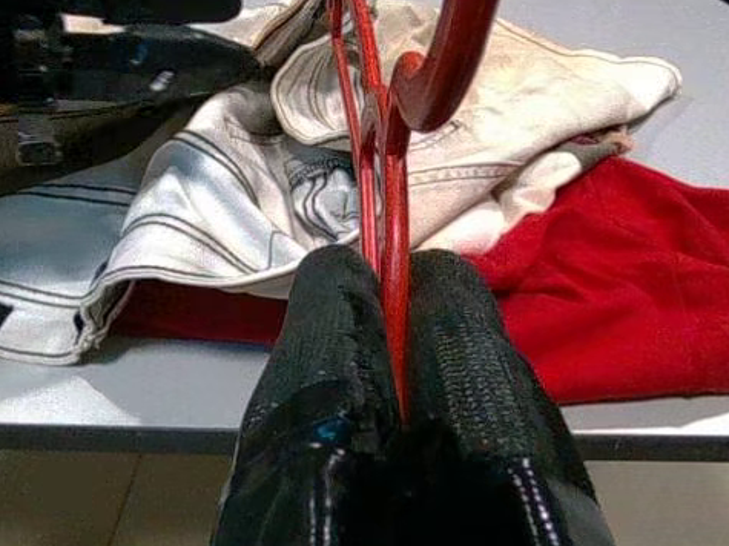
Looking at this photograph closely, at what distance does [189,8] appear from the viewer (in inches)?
11.77

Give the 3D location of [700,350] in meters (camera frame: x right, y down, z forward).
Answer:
(0.122, 0.028, 0.229)

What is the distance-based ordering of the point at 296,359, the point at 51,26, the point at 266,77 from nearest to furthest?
the point at 296,359
the point at 51,26
the point at 266,77

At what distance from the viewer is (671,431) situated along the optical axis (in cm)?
21.8

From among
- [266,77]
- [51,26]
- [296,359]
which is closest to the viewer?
[296,359]

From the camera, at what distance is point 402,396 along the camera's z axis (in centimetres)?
7.0

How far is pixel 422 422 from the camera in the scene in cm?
6.2

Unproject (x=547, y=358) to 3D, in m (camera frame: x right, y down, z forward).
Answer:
(0.068, 0.032, 0.233)

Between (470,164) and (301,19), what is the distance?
4.49 inches

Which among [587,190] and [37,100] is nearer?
[37,100]

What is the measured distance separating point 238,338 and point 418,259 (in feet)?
0.546

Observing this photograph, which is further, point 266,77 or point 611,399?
point 266,77

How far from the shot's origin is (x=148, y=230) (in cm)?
23.2

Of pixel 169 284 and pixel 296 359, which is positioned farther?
pixel 169 284

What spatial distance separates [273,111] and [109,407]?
168 mm

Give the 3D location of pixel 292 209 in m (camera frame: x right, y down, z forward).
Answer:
(-0.033, -0.029, 0.275)

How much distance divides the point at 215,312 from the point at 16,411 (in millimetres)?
79

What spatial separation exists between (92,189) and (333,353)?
0.827ft

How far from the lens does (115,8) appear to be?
0.891 ft

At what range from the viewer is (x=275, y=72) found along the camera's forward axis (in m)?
0.314

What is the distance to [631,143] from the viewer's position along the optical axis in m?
0.372

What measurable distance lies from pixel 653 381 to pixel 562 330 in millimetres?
35

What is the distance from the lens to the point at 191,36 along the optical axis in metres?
0.255
